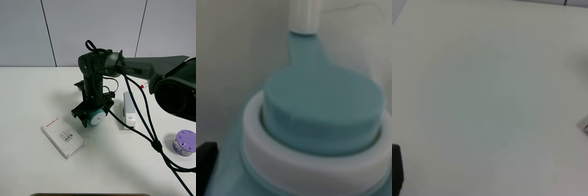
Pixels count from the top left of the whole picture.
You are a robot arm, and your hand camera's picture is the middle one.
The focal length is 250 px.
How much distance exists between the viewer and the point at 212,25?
10.9cm

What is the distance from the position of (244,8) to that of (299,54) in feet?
0.10

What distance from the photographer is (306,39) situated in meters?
0.11

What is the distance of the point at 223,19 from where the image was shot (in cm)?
10.7

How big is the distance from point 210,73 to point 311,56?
0.162 ft

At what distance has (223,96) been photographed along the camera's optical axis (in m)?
0.13

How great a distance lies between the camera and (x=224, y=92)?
12.7cm

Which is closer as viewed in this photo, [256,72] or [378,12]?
[378,12]

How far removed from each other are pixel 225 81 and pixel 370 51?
7.1 cm

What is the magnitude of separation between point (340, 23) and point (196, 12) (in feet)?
0.20

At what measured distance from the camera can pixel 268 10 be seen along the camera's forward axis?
0.10 metres

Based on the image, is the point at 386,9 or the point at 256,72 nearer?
the point at 386,9

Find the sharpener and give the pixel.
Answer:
[322, 105]

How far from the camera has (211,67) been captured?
0.12 meters

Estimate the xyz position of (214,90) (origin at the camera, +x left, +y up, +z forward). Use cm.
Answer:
(4.0, 0.4, 12.6)

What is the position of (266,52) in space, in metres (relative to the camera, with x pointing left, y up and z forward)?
(0.013, 0.021, 0.115)

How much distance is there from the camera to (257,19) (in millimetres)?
106
